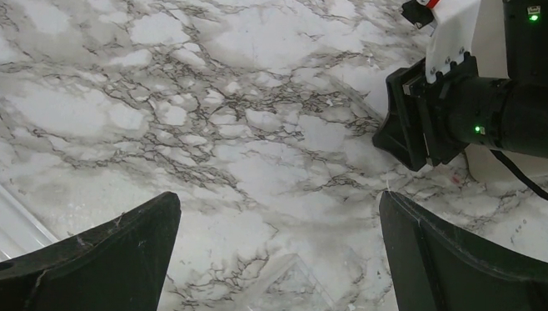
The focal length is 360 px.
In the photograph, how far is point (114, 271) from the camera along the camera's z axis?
0.316 feet

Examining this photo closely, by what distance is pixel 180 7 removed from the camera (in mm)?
404

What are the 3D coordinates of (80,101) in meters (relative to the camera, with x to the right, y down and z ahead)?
(-0.182, -0.051, 0.352)

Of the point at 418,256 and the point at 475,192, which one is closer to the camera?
the point at 418,256

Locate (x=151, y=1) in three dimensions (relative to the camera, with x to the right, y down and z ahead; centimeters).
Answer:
(-13.1, -16.7, 39.8)

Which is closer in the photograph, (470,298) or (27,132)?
(470,298)

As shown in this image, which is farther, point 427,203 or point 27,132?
point 427,203

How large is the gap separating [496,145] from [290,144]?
199mm

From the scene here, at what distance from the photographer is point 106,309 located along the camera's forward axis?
0.303 feet

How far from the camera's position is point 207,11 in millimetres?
411

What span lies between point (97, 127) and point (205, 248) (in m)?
0.151

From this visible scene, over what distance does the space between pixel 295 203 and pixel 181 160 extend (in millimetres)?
122

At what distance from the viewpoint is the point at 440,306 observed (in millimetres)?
89

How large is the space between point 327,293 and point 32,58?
362mm

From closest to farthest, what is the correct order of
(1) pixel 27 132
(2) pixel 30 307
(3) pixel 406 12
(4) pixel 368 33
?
(2) pixel 30 307, (3) pixel 406 12, (1) pixel 27 132, (4) pixel 368 33

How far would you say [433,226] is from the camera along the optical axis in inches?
3.98

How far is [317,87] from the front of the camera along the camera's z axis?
41.9 cm

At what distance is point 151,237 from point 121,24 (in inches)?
12.94

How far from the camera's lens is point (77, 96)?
13.88 inches

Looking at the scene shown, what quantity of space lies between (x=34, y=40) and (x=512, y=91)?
1.375 ft

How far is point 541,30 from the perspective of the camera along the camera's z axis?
207 mm

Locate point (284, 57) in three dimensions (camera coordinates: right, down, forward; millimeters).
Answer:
(13, -113, 419)

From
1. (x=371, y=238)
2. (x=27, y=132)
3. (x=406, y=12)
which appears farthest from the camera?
(x=371, y=238)
